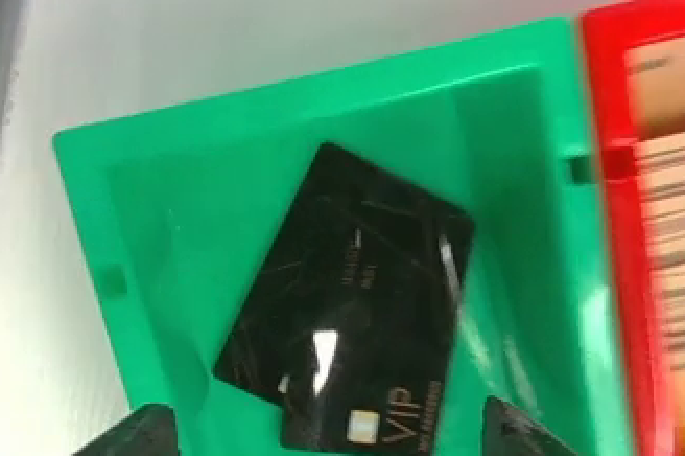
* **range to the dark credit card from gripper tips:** 12.0 cm
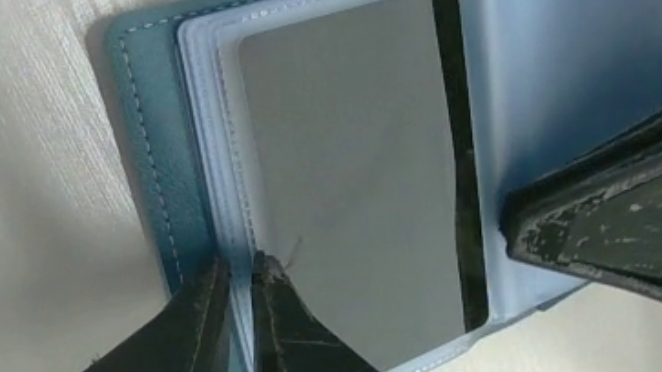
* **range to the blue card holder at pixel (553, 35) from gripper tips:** 9.5 cm
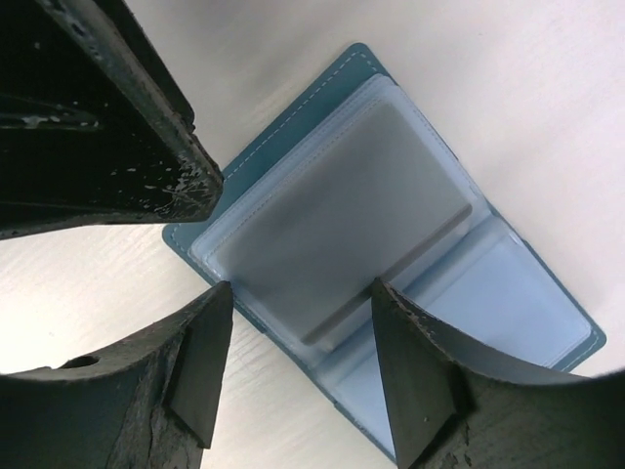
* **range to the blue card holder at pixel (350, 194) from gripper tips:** 4.1 cm
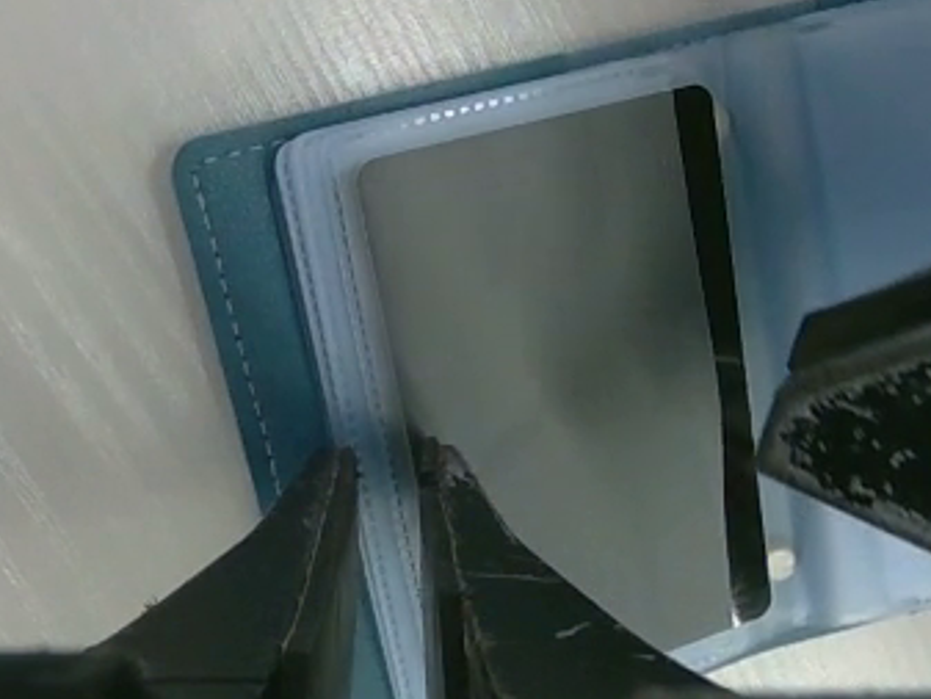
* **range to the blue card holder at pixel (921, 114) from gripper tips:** 9.6 cm
